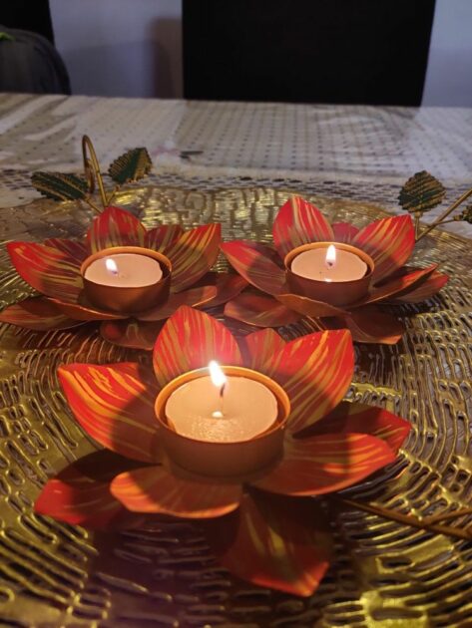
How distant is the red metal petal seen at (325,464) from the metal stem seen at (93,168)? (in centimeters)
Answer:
My estimate is 27.5 centimeters.
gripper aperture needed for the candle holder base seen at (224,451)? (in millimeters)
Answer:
38 millimeters
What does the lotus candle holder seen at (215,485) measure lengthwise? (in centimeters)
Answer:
I make the lotus candle holder seen at (215,485) about 10.9 centimeters.
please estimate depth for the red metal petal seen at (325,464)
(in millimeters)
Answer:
It's roughly 304 millimeters from the lens.
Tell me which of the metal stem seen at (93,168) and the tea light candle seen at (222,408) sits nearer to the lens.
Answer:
Going with the tea light candle.
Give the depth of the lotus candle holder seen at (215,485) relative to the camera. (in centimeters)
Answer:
Somewhere near 29.6 centimeters.
